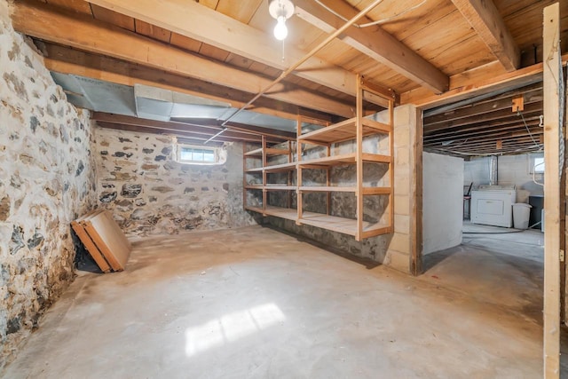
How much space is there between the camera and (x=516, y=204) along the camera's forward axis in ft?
18.2

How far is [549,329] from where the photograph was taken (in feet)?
3.22

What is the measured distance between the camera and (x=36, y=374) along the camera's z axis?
1.16 meters

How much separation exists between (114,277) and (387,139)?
11.4 feet

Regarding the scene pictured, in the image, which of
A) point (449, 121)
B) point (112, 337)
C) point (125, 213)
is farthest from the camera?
point (125, 213)

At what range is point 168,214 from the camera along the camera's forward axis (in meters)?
4.38

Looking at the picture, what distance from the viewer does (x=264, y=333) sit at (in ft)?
4.89

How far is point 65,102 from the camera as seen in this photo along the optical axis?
237cm

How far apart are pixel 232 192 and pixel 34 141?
3488mm

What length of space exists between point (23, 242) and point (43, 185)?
1.81 ft

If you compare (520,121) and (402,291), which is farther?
(520,121)

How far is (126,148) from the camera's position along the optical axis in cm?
401

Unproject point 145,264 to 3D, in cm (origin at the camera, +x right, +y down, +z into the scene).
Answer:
(-172, 94, 275)

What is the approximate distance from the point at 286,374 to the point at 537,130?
565 cm

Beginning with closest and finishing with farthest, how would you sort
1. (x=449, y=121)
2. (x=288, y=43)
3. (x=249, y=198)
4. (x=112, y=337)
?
(x=112, y=337) → (x=288, y=43) → (x=449, y=121) → (x=249, y=198)

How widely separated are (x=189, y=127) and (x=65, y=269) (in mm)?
2604

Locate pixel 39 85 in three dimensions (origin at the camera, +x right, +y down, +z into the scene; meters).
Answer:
(-2.00, -0.85, 1.81)

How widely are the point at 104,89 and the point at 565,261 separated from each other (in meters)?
4.20

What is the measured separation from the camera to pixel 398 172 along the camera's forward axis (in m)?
2.58

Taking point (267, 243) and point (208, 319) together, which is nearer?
point (208, 319)

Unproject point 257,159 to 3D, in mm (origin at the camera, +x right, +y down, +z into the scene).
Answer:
(-649, -748, 5500)

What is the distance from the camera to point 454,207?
371 cm

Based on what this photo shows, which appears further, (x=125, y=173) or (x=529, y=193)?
(x=529, y=193)
